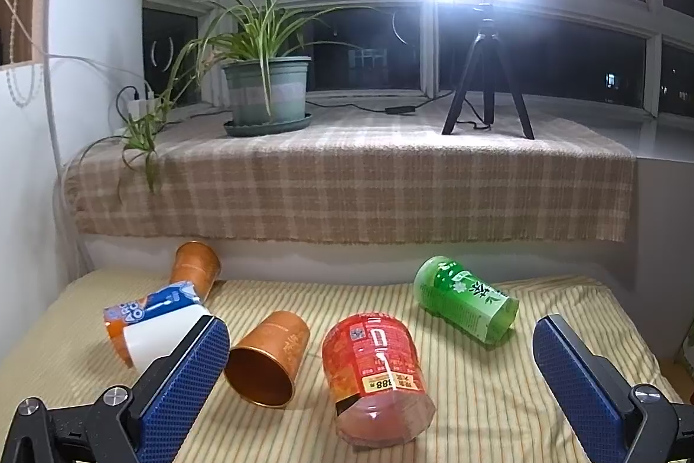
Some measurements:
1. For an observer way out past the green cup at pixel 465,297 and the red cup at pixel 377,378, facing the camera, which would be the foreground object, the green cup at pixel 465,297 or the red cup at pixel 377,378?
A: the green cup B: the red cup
A
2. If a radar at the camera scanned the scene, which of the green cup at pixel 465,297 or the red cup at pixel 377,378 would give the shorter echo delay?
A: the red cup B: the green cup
A
